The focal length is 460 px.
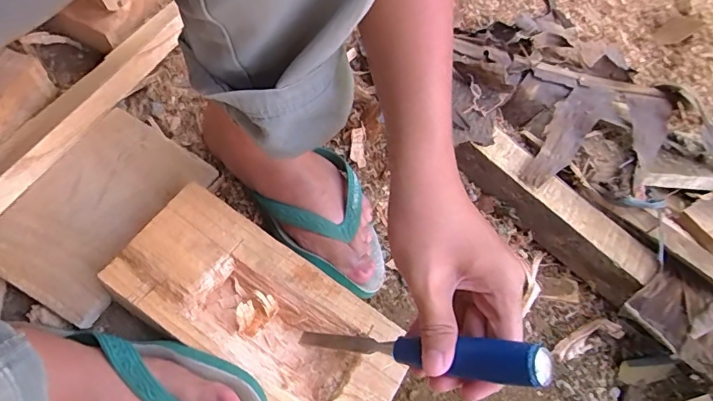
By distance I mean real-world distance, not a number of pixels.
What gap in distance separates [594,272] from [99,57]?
0.63 metres

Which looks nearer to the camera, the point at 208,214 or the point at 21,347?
the point at 21,347

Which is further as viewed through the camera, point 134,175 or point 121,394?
point 134,175

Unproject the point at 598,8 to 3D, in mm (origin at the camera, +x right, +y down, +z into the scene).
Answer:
(350, -277, 667)

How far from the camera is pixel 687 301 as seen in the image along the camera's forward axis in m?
0.48

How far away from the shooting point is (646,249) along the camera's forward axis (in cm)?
50.4

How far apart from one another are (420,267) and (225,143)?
25.7 cm

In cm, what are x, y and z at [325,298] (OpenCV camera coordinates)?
(-2.8, 8.8, 41.3)

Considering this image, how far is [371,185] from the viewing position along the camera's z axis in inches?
20.69

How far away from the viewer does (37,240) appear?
41.8 centimetres

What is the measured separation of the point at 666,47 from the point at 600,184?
0.28m

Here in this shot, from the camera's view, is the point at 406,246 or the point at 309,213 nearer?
the point at 406,246

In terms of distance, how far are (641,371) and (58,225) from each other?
61.5cm

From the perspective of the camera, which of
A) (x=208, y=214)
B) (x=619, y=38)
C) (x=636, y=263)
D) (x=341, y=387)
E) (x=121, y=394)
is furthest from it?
(x=619, y=38)

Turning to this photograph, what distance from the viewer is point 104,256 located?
1.393 feet

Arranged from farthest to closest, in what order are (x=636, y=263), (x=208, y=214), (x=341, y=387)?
(x=636, y=263), (x=208, y=214), (x=341, y=387)

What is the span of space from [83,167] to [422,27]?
0.36 metres

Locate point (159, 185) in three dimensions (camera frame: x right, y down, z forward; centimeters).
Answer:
(-19.9, -1.5, 46.7)

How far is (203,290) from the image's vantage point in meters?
0.40

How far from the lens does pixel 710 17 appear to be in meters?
0.71

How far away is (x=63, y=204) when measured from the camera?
1.435 ft

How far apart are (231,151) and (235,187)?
0.06 m

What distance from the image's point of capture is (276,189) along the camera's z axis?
0.43 m
